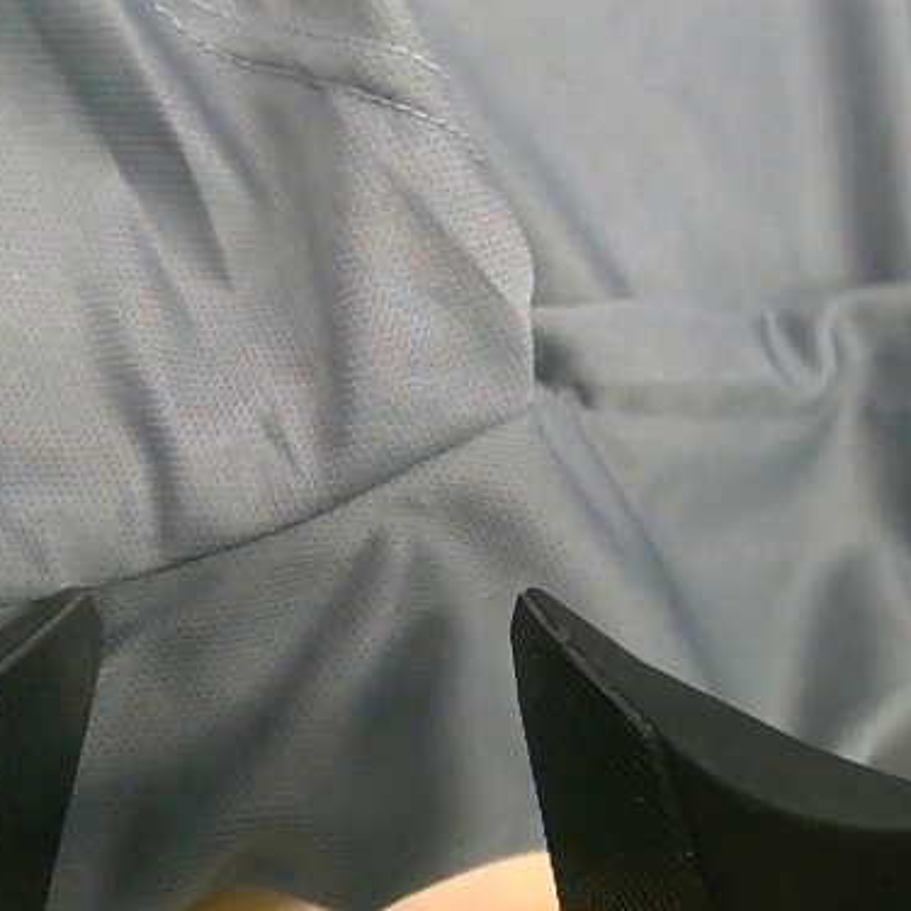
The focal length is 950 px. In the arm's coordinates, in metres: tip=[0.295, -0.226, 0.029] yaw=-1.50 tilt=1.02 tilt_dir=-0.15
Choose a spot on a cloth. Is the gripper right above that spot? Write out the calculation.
Cloth: pixel (309, 283)
Spot straight below the gripper: (277, 613)
Gap right in the picture ~ 0.004 m
Gap up in the picture ~ 0.056 m
Picture right, in the arm's axes = (cos(yaw), sin(yaw)) = (cos(-1.50), sin(-1.50)) = (0.071, -0.997)
Picture up, in the arm's axes = (-sin(yaw), cos(yaw)) = (0.997, 0.071)
Move = gap right * picture right + gap up * picture up = 0.004 * (0.071, -0.997) + 0.056 * (0.997, 0.071) = (0.056, 0.000) m
Target = tip + move = (0.295, -0.226) + (0.056, 0.000) = (0.351, -0.226) m
Distance to move = sqrt(0.056**2 + 0.000**2) = 0.056 m
Lined up (within 0.02 m)? 0.056 >= 0.02, so no
